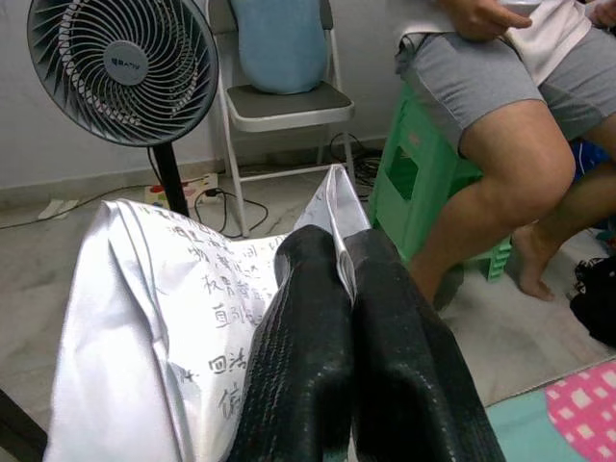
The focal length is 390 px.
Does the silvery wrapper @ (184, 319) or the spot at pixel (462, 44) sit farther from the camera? The spot at pixel (462, 44).
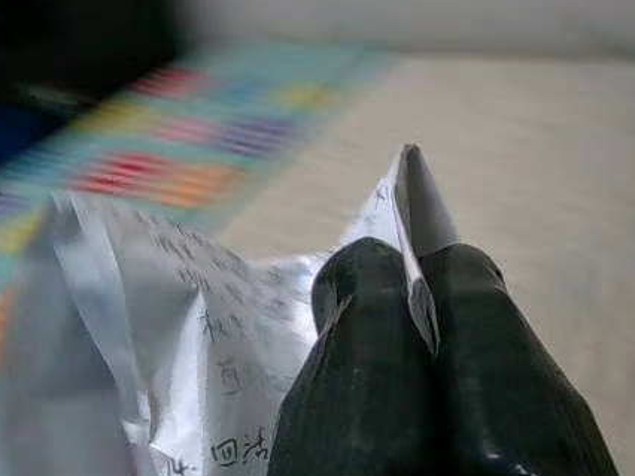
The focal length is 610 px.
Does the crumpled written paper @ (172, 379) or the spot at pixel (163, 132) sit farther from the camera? The spot at pixel (163, 132).
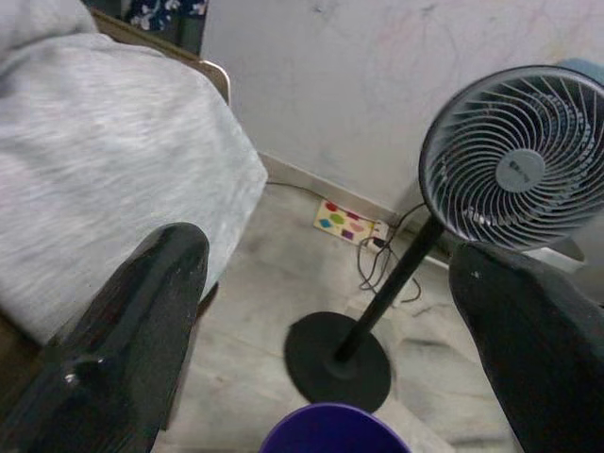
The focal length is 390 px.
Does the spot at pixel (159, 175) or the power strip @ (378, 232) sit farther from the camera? The power strip @ (378, 232).
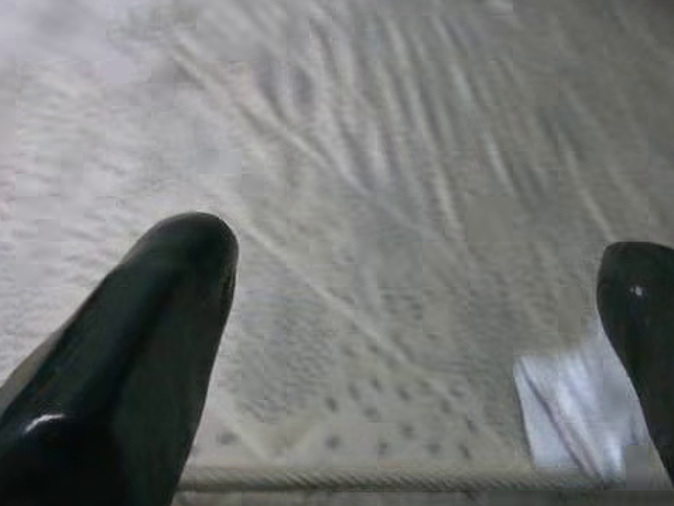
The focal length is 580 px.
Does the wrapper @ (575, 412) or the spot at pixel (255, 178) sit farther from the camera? The spot at pixel (255, 178).
